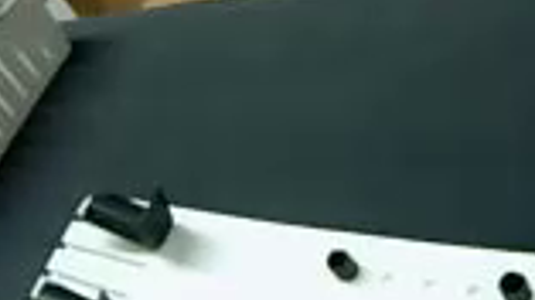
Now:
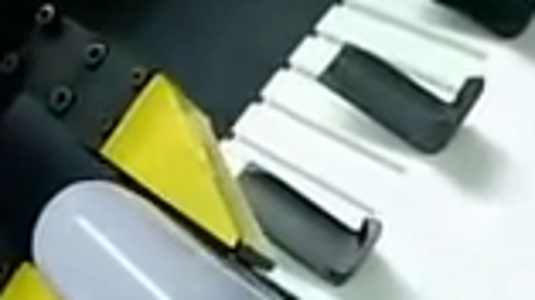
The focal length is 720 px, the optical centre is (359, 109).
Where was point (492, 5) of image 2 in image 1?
[133, 230]
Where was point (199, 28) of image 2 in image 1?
out of view
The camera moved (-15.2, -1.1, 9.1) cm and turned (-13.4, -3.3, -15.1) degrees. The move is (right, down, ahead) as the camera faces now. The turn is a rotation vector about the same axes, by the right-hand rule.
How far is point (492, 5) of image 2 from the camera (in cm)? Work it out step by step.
Match in image 1: (133, 230)
Lens distortion: too large to triangulate
Depth ≈ 28.0 cm
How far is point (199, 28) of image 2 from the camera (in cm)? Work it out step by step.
Match in image 1: out of view, so can't triangulate
Depth ≈ 36.1 cm
